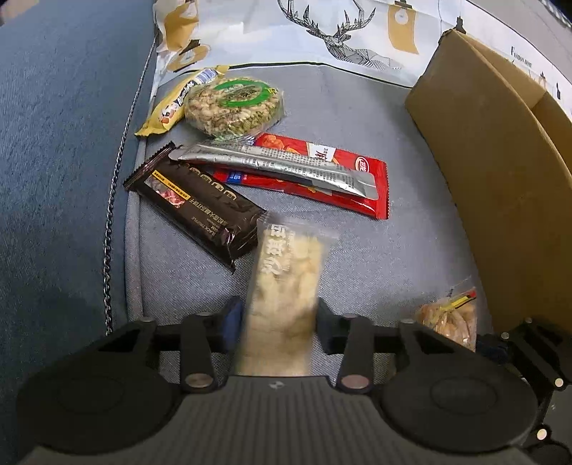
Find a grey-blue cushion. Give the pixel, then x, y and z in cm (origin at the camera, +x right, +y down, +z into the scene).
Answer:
(375, 250), at (7.4, 0.8, 19.5)

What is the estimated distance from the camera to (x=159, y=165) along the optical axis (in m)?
0.188

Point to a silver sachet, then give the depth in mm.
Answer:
[279, 165], 190 mm

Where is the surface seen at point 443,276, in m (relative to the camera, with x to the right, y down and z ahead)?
(0.139, 0.031, 0.192)

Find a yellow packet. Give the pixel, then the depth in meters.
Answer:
[171,107], 0.208 meters

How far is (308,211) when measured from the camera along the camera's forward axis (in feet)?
0.663

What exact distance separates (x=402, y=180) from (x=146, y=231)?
22.6 cm

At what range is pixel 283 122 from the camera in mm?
238

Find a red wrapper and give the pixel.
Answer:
[380,189]

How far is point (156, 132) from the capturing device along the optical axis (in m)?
0.203

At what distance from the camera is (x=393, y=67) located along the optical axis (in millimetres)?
323

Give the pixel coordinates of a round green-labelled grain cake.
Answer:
[235, 104]

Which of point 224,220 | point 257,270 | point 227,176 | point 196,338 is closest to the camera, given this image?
point 196,338

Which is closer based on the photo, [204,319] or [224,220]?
[204,319]

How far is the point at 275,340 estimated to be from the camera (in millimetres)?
127

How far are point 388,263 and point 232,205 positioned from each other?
122 mm

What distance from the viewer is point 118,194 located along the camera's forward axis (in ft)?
0.541

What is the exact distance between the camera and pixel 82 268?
105 mm

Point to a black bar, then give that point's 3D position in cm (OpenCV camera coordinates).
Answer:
(200, 204), at (-5.3, -2.5, 17.7)

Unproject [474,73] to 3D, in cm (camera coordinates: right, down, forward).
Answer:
(18.6, -15.7, 16.3)

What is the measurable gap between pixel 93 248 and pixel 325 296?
148mm

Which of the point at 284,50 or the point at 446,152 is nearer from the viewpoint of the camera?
the point at 446,152

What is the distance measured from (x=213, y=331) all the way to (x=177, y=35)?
1.325 ft
